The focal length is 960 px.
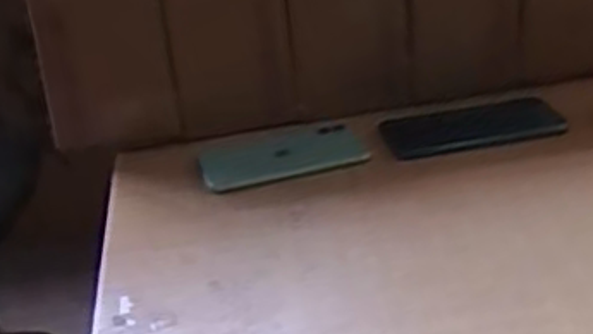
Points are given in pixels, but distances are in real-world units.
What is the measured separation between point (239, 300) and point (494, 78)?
0.389 m

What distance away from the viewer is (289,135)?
89.0 cm

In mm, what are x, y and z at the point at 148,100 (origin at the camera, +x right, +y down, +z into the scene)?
(-136, -61, 895)

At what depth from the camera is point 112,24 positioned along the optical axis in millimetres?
884

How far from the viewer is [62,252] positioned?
6.096 feet

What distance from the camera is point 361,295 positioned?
2.193ft

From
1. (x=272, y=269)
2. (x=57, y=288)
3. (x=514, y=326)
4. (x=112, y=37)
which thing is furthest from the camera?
(x=57, y=288)

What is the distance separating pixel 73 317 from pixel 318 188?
4.140 feet

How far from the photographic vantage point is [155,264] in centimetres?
74.5

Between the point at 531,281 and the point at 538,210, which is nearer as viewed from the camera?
the point at 531,281

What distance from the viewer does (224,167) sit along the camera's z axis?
0.853m

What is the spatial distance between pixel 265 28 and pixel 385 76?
0.124m

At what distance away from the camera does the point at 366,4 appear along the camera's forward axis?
0.881 meters

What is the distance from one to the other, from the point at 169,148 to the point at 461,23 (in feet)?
0.969

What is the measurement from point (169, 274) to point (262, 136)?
0.209 metres

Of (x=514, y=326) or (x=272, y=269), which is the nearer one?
(x=514, y=326)

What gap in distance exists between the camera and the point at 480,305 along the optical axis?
637 millimetres

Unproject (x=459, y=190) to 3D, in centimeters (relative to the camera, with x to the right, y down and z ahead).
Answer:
(13.4, 1.9, 79.0)

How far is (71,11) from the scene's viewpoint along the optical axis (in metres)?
0.873

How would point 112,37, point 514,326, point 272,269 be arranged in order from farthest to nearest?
point 112,37 → point 272,269 → point 514,326

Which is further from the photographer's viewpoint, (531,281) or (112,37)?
(112,37)

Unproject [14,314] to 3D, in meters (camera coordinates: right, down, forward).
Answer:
(-0.564, 0.295, 1.933)

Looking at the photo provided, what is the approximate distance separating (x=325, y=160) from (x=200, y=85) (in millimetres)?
135
